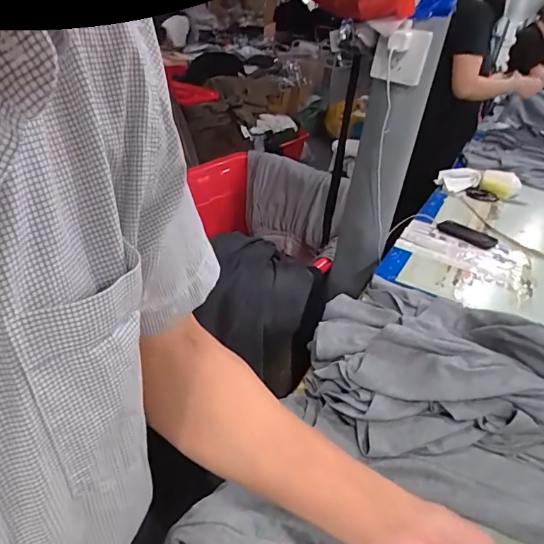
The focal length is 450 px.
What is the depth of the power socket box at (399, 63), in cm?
79.9
